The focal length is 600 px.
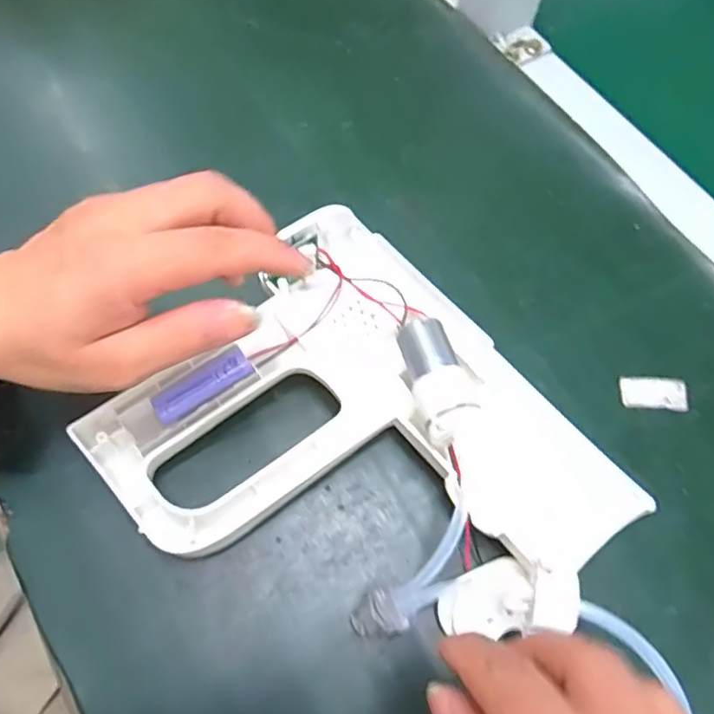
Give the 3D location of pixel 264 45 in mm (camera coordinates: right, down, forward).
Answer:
(-66, -222, 424)

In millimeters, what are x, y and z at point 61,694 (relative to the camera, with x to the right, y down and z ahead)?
(-174, 199, 349)

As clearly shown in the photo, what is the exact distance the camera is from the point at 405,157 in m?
0.384

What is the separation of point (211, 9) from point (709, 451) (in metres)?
0.432

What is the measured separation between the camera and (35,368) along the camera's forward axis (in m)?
0.213

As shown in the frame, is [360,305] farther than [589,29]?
No

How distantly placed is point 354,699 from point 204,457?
131 mm

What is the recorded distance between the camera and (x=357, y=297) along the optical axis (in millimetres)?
339

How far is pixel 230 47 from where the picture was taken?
0.420 meters

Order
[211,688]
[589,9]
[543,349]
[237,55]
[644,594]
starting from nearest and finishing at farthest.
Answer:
[211,688]
[644,594]
[543,349]
[237,55]
[589,9]

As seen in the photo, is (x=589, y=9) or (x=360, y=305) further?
(x=589, y=9)

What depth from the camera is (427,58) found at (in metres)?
0.430

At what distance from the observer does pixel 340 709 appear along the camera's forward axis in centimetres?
26.2

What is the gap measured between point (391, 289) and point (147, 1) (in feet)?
1.021

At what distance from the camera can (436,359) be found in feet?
0.894

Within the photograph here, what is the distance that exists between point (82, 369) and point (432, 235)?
0.732ft

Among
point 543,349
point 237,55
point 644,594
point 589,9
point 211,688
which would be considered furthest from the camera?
point 589,9

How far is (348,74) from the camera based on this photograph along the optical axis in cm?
41.5

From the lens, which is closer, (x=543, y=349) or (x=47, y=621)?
(x=47, y=621)

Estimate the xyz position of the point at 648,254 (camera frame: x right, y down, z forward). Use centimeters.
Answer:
(17.3, -6.1, 36.3)

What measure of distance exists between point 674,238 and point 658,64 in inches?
18.58

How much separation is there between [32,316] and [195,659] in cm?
16.8

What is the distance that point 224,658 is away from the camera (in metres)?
0.267
